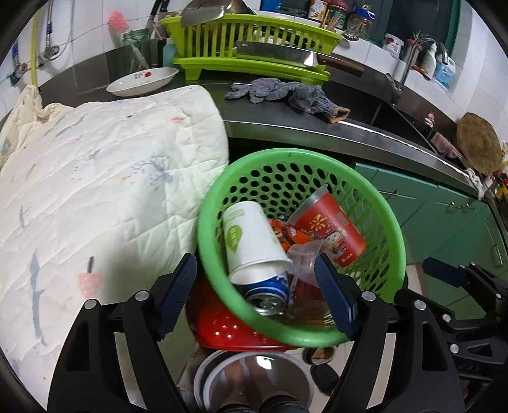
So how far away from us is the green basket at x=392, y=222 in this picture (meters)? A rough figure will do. about 0.23 m
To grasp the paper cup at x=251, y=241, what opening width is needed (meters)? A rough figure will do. about 0.06 m
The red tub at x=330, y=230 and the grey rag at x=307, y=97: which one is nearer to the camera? the red tub
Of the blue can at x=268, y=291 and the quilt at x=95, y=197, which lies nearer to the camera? the quilt
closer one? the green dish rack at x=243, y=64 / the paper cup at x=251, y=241 the paper cup
